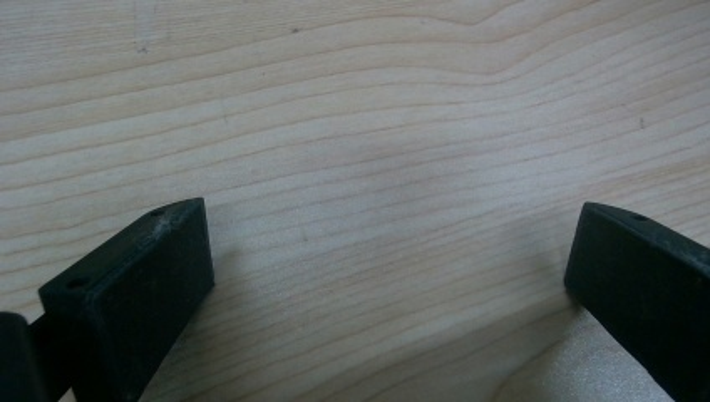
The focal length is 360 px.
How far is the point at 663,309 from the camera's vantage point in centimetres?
5.9

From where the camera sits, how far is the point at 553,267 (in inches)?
3.92

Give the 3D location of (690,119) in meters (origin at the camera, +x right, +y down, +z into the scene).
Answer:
(0.111, -0.027, 0.120)

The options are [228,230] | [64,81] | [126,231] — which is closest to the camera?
[126,231]

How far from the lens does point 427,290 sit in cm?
9.7

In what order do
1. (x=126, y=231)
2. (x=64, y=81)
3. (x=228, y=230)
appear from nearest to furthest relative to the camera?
(x=126, y=231) < (x=228, y=230) < (x=64, y=81)

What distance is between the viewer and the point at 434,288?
3.82 inches

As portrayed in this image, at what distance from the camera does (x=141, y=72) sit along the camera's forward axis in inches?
5.01

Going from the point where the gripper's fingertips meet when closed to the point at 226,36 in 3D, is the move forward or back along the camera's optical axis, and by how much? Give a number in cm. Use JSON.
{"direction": "forward", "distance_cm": 2.1}

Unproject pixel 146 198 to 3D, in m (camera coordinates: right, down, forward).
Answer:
(-0.062, -0.001, 0.108)

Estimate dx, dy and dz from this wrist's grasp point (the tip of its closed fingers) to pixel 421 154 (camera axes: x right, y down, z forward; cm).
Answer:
(1.1, -2.2, 0.0)

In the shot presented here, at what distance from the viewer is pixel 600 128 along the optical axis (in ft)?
0.388

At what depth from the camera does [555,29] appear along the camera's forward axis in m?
0.137

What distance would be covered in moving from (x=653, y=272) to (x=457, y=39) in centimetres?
10.3

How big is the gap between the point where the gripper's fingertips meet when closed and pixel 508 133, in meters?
0.050

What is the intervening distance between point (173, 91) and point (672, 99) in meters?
0.171

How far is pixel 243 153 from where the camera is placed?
0.114m

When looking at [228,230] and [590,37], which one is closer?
[228,230]

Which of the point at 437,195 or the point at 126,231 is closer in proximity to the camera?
the point at 126,231

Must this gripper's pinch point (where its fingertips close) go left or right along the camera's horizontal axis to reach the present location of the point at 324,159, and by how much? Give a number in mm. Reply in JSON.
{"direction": "left", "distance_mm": 19}

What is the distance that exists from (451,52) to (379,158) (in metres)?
0.052

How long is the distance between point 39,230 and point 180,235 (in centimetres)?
6.2

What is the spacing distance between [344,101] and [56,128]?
9.5 cm

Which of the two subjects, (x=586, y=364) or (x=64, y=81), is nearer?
(x=586, y=364)

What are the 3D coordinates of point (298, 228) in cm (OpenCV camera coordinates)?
(-1.6, 0.8, 10.4)

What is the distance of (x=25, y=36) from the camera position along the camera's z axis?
0.134m

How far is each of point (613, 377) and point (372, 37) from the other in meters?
0.127
